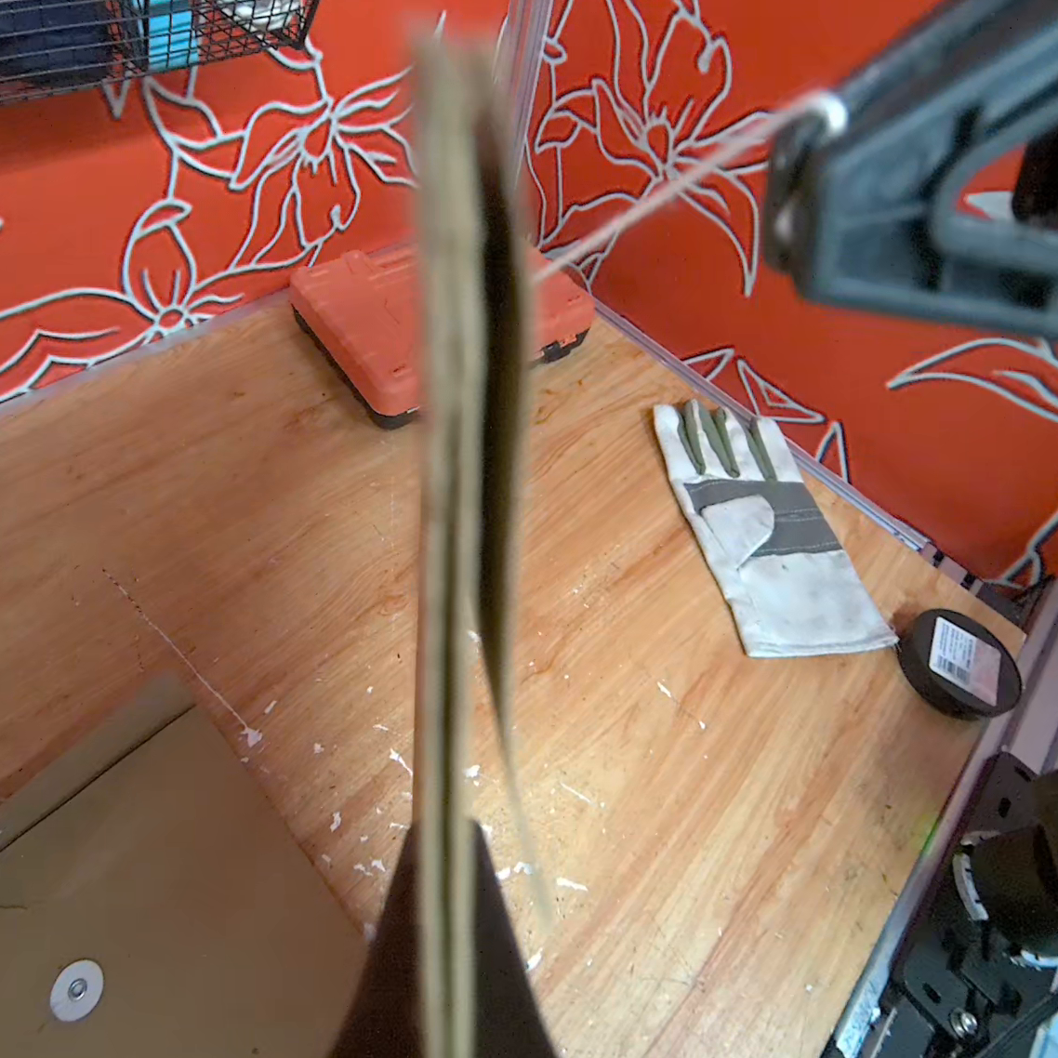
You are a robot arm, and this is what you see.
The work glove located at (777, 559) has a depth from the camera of 548 millimetres.
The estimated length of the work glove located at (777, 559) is 252 millimetres.
